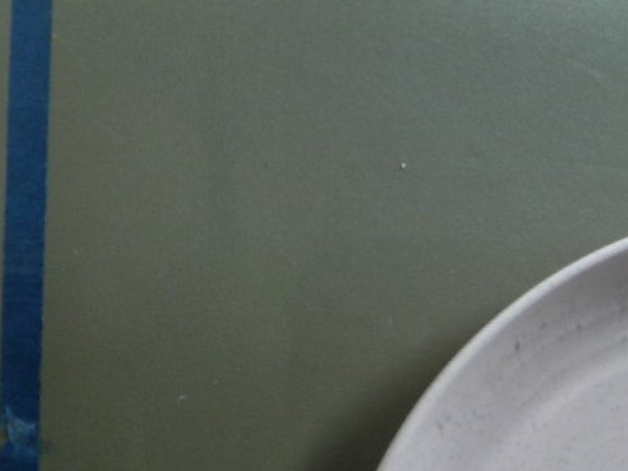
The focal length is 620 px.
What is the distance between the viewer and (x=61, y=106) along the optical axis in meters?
0.166

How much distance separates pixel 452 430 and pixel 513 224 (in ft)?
0.200

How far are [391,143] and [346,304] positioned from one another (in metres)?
0.046

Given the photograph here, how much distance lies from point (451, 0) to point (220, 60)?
2.65 inches

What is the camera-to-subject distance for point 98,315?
0.536 ft

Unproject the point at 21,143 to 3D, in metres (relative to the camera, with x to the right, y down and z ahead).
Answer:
(-0.075, -0.023, 0.165)

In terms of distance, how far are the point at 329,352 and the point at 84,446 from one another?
68 mm

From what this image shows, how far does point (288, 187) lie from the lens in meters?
0.170

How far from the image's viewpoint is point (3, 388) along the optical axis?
0.526 ft

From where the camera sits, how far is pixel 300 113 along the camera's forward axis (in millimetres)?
171

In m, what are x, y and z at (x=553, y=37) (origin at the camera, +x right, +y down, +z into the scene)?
(0.070, -0.058, 0.179)

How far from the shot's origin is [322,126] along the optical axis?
0.172 meters

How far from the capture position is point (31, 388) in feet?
0.528

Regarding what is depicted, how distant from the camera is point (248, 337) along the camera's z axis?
0.545ft

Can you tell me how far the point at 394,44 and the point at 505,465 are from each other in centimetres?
12.0

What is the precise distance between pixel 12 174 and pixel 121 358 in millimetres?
55

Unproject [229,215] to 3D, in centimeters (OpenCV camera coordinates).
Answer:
(-2.2, -0.5, 16.8)

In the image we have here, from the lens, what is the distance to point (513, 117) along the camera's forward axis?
176mm
